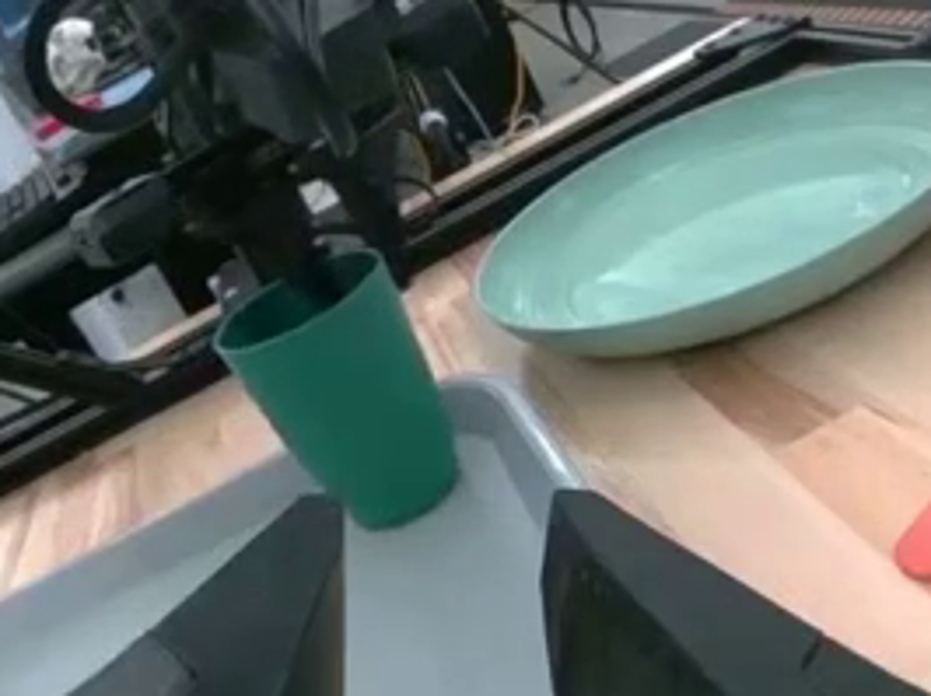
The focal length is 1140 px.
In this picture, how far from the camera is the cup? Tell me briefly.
Measured from the camera, the cup is 457 mm away.
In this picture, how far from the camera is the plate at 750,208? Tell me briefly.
Measured from the camera, the plate at 750,208 is 621 mm away.
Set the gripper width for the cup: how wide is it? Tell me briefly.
The width across the cup works out to 69 mm.
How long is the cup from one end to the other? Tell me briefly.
A ruler laid along the cup would read about 110 mm.
